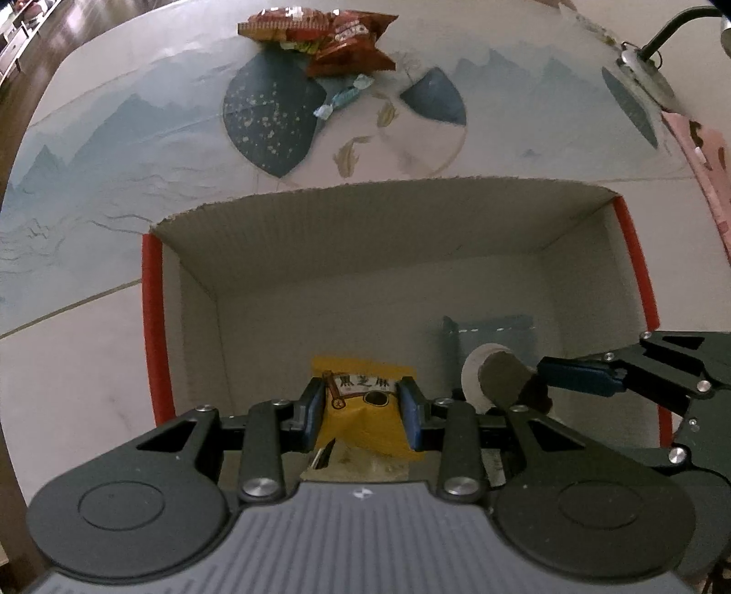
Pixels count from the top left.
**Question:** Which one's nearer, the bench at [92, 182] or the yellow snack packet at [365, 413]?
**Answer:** The yellow snack packet

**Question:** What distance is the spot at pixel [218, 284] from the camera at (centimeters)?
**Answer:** 21.3 centimeters

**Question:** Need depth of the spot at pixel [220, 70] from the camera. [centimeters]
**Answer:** 28.5 centimeters

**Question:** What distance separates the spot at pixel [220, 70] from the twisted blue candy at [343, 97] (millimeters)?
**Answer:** 148 millimeters

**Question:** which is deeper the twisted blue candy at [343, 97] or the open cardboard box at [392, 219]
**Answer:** The twisted blue candy

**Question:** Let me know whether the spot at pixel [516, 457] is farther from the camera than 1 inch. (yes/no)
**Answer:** Yes

